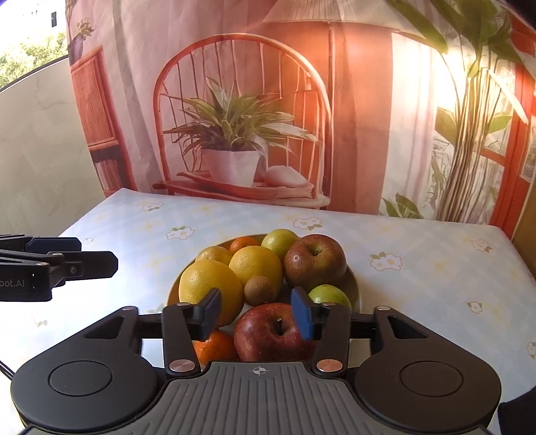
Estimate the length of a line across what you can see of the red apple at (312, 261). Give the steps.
Real size ≈ 6.1 cm
Endpoints: (284, 271), (343, 251)
Size in pixels = √((343 − 284)² + (271 − 251)²) = 62 px
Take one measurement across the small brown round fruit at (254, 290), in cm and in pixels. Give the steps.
Real size ≈ 2.6 cm
Endpoints: (244, 293), (274, 286)
Size in pixels = √((274 − 244)² + (293 − 286)²) = 31 px
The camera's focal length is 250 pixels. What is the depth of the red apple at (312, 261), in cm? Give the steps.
Depth = focal length × real size ÷ size in pixels = 250 × 6.1 ÷ 62 = 24.6 cm
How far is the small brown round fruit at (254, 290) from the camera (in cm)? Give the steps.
Depth = focal length × real size ÷ size in pixels = 250 × 2.6 ÷ 31 = 21.0 cm
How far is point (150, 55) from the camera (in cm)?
41.7
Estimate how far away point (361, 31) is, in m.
0.288
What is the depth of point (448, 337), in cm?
18.7
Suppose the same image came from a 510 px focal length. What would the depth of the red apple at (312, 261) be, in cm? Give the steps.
Depth = focal length × real size ÷ size in pixels = 510 × 6.1 ÷ 62 = 50.2 cm
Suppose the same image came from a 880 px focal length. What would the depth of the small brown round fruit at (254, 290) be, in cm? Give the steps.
Depth = focal length × real size ÷ size in pixels = 880 × 2.6 ÷ 31 = 73.8 cm
